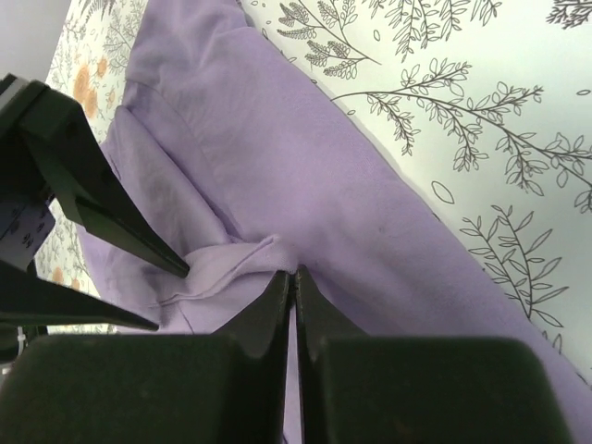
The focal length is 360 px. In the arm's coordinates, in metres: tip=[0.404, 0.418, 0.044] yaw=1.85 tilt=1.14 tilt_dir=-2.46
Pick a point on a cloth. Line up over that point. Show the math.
Cloth: pixel (243, 166)
Going straight down, the gripper lands at: (315, 272)
Gap right in the picture ≈ -0.047 m
Gap up in the picture ≈ 0.056 m
Picture right, in the arm's axes = (cos(yaw), sin(yaw)) = (cos(1.85), sin(1.85)) = (-0.276, 0.961)
Picture up, in the arm's axes = (-sin(yaw), cos(yaw)) = (-0.961, -0.276)
Move = gap right × picture right + gap up × picture up = -0.047 × (-0.276, 0.961) + 0.056 × (-0.961, -0.276) = (-0.041, -0.061) m
Target = tip + move = (0.404, 0.418) + (-0.041, -0.061) = (0.363, 0.357) m
Distance to move = √((-0.041)² + (-0.061)²) = 0.073 m
Lined up before moving (within 0.02 m)? 0.073 ≥ 0.02, so no
